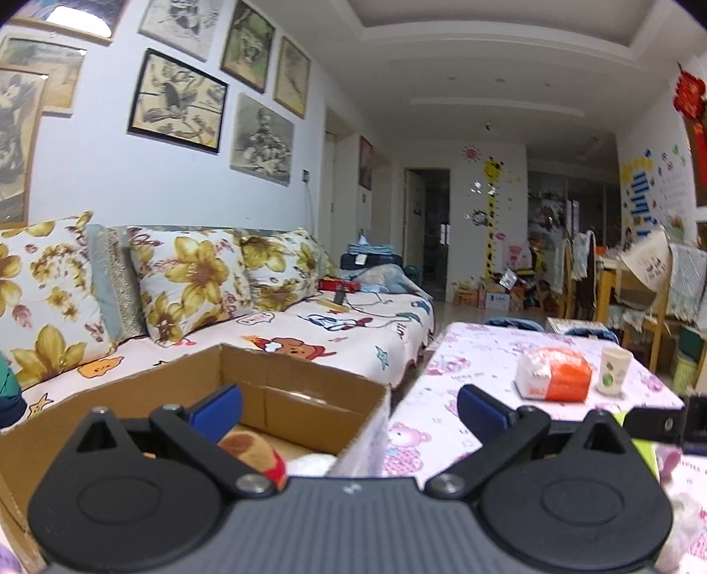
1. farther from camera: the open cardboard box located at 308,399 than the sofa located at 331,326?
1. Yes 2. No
2
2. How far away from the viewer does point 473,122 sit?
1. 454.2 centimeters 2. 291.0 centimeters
2
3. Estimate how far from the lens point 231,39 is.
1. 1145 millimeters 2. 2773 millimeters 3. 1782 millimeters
1
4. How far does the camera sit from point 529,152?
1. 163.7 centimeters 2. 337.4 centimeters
2
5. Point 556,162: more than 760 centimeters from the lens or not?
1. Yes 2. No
2
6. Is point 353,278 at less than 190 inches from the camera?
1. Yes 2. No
1
